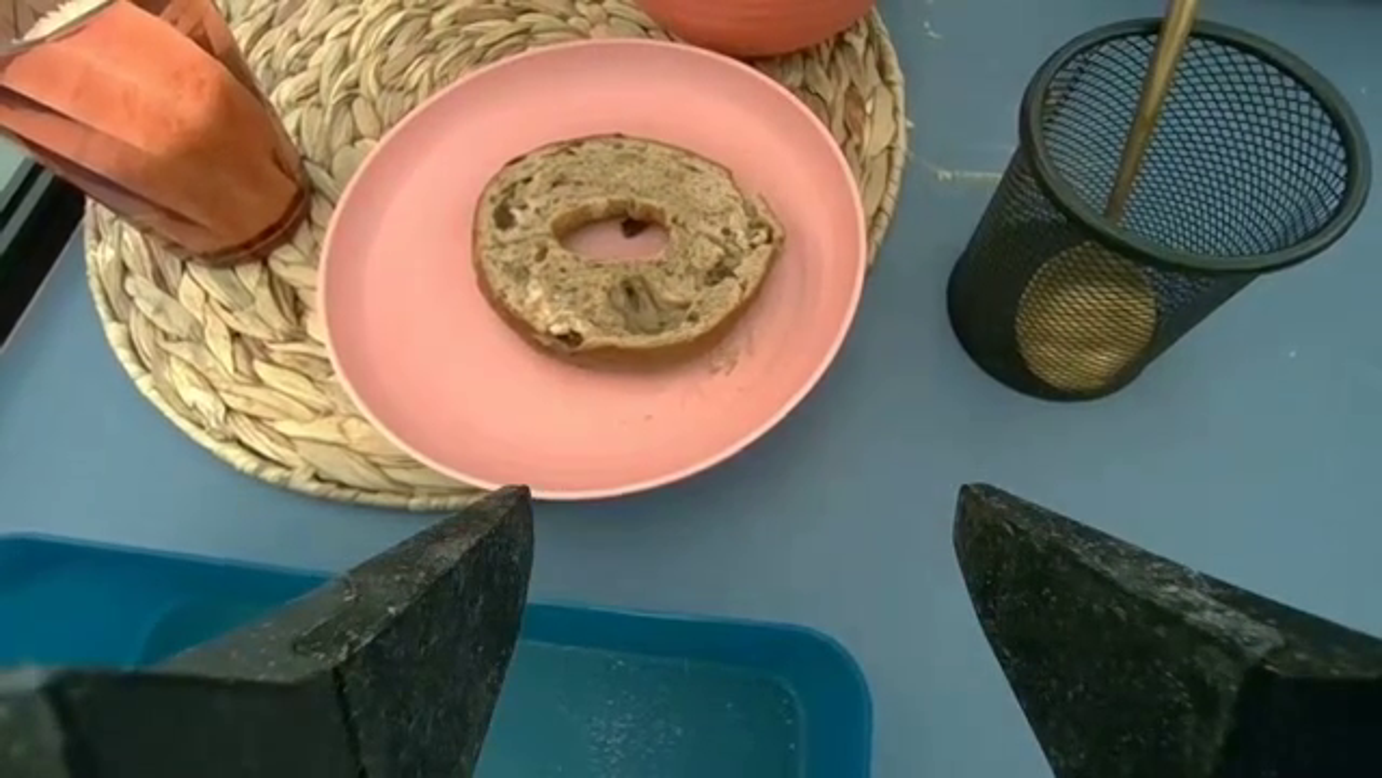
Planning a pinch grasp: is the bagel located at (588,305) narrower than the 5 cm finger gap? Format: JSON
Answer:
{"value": false}
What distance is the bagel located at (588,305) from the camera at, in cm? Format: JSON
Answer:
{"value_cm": 24.1}
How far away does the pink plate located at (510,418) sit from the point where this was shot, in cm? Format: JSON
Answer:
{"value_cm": 25.1}
